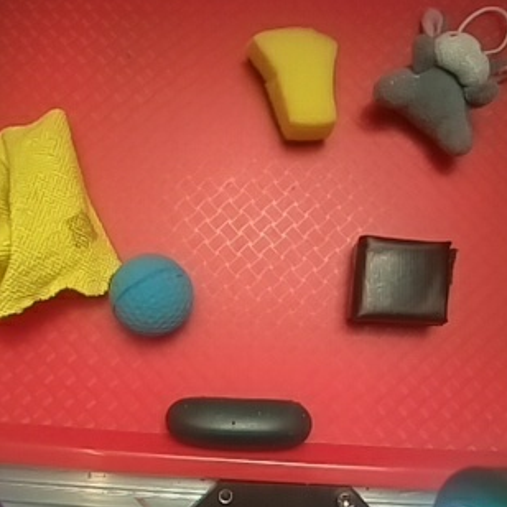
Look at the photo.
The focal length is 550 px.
Suppose the planner mirrors the frame horizontally. Which side, left or right, holds the light blue ball?

Right.

Seen from the camera, in which direction would pushing the light blue ball sideways first bring it nearer to the yellow sponge: left or right?

Right.

If someone behind the camera can't find the black block at (402, 279), should I say check to the left or right of the yellow sponge?

Right.

If one sentence says the grey plush toy is not left of centre and another says the grey plush toy is not right of centre, which sentence is correct, the first or the second?

The first.

